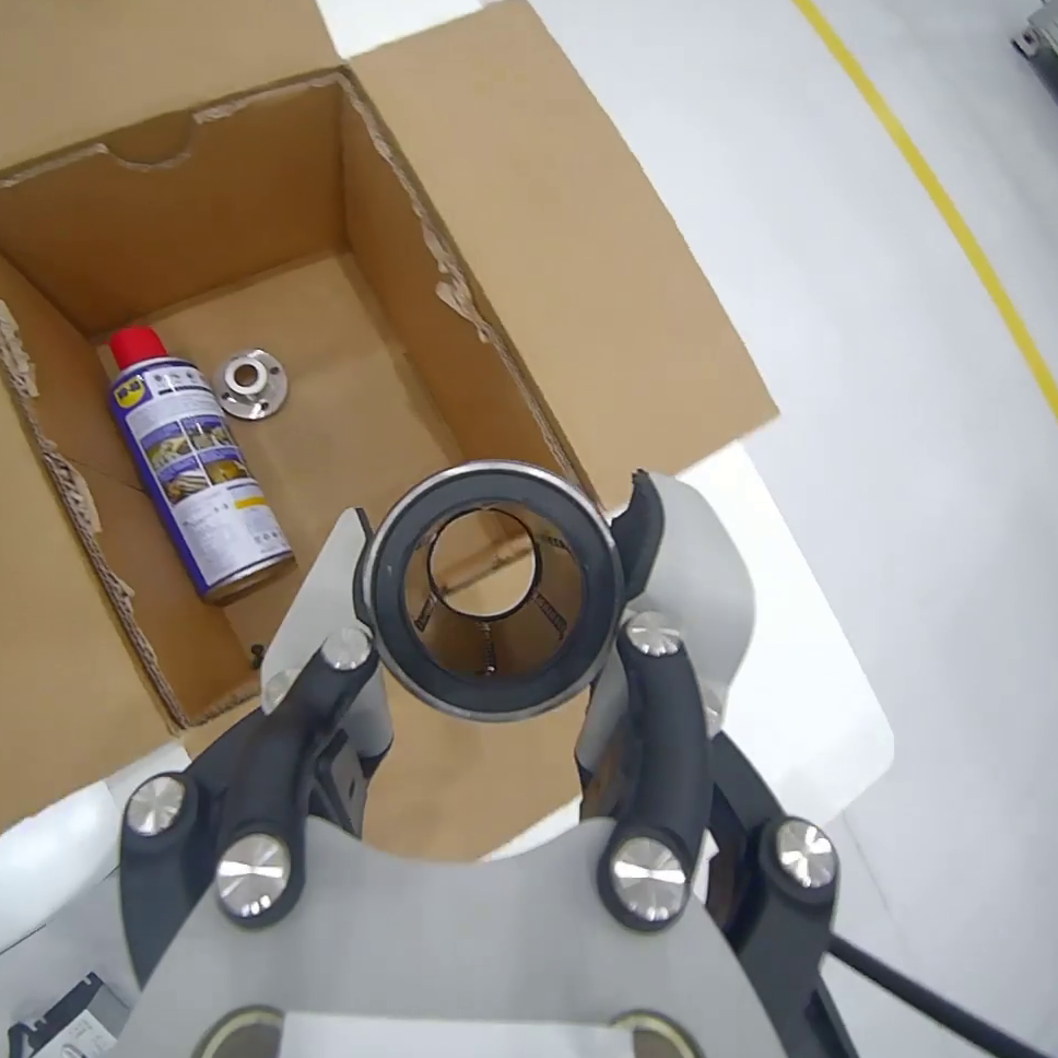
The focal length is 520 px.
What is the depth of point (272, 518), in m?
0.358
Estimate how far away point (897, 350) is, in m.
1.432
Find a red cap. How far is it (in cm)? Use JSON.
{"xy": [138, 347], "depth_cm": 35.1}
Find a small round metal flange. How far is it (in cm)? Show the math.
Pixel: (251, 384)
Endpoints: (239, 353), (265, 418)
Apparent span = sqrt((265 - 239)^2 + (418 - 353)^2) = 70 px
Real span ≈ 5.1 cm
Depth = focal length * real span / apparent span = 520 * 5.1 / 70 = 37.9 cm
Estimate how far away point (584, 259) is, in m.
0.287
